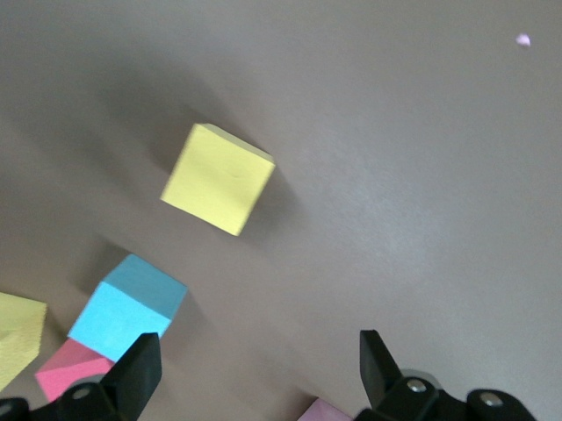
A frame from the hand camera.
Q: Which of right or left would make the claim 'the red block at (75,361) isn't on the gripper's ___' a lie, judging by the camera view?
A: left
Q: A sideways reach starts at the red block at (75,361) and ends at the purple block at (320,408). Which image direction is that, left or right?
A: right
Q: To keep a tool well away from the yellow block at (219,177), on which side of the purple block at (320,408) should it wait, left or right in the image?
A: right
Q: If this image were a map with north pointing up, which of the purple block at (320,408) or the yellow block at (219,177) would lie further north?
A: the yellow block
